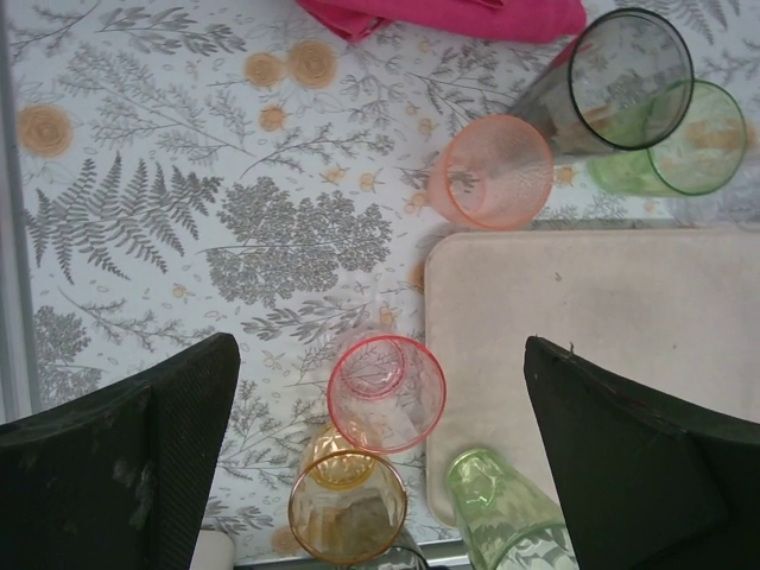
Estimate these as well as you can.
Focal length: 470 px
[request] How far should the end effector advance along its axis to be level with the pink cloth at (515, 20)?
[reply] 32.9 cm
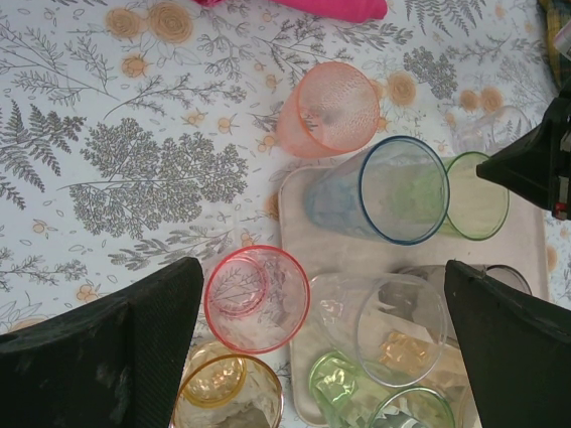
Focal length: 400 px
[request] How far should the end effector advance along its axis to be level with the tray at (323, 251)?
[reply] 16.2 cm
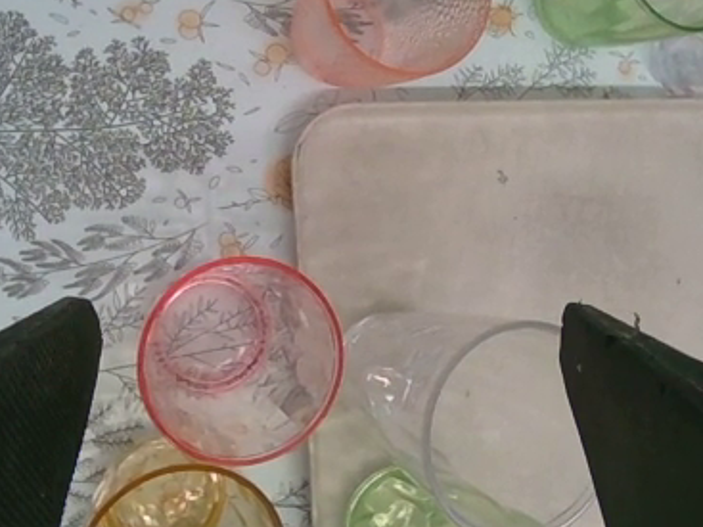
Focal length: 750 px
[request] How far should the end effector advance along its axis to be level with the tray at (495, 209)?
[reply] 20.3 cm
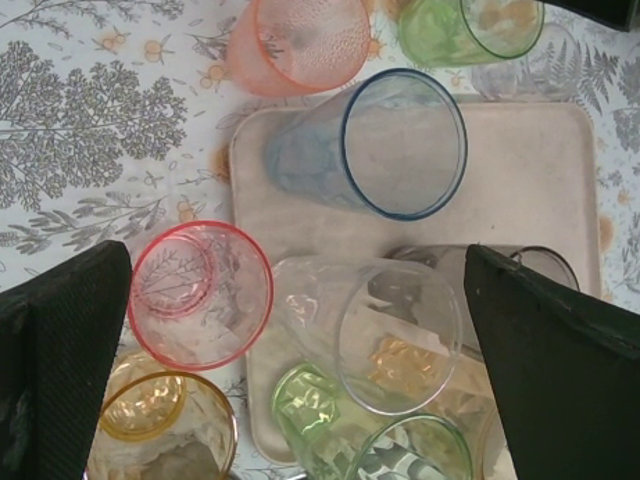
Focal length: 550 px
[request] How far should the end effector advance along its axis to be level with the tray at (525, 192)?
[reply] 25.0 cm
